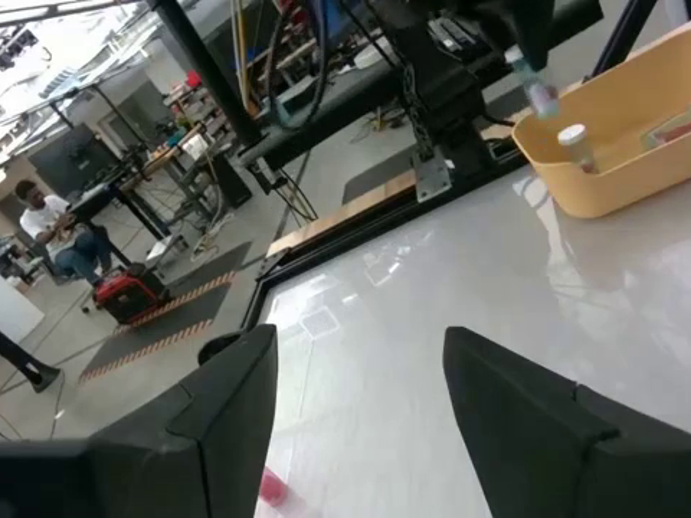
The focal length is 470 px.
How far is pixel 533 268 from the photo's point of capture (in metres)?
0.460

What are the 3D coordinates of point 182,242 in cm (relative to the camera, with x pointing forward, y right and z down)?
(464.0, -166.2, -16.6)

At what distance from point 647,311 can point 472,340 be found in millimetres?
329

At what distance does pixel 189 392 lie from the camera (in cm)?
7.1

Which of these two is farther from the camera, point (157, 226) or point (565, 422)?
point (157, 226)

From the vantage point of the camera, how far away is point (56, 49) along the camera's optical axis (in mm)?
4249

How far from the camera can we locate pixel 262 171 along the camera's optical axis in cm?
105.7

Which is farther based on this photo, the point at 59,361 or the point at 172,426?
the point at 59,361

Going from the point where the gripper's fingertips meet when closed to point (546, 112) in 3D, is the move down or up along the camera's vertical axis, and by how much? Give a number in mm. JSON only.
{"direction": "up", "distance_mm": 143}

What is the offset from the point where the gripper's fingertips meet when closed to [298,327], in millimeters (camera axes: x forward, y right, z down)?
(510, -68, 71)

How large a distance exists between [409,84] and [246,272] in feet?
9.090

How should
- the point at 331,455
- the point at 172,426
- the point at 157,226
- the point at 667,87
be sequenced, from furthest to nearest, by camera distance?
the point at 157,226 → the point at 667,87 → the point at 331,455 → the point at 172,426

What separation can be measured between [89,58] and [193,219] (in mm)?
1820

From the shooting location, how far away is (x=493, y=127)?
2.272ft

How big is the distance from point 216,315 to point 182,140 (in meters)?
2.036

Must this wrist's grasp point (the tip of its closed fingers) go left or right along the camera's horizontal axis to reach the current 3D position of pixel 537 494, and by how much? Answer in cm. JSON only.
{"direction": "right", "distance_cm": 2.5}

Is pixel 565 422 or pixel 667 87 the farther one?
pixel 667 87

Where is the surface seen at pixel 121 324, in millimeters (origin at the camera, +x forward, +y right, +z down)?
(3820, -1894, 554)

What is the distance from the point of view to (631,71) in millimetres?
494

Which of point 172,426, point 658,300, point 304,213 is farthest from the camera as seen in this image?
point 304,213

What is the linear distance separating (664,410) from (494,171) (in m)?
0.380

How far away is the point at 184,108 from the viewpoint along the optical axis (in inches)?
172.35

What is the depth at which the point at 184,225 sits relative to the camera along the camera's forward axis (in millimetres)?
4644

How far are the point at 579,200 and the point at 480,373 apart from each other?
418mm

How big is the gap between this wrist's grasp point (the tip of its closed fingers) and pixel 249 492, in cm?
4.2

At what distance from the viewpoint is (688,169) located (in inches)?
16.45

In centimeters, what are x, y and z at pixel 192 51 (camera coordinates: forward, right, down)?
(85.8, -28.8, -38.9)
